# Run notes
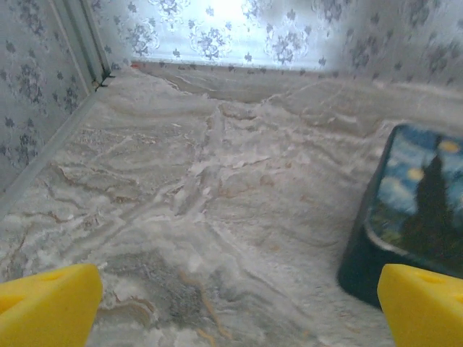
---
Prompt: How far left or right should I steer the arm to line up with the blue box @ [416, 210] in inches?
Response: 4.3 inches to the right

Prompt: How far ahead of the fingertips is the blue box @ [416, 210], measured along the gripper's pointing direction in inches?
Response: 2.9 inches

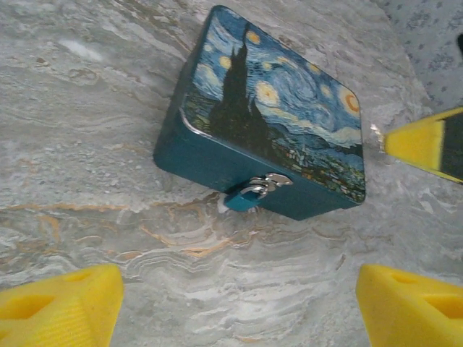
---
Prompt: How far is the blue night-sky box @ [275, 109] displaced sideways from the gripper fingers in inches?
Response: 1.2 inches to the right

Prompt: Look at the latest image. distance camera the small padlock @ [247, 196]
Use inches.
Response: 9.3 inches

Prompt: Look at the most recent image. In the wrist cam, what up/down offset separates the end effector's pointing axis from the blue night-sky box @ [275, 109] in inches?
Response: 0.8 inches up

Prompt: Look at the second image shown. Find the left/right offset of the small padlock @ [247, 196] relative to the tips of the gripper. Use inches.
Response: 0.4 inches to the right

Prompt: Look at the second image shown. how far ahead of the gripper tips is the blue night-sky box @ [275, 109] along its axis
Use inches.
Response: 6.0 inches

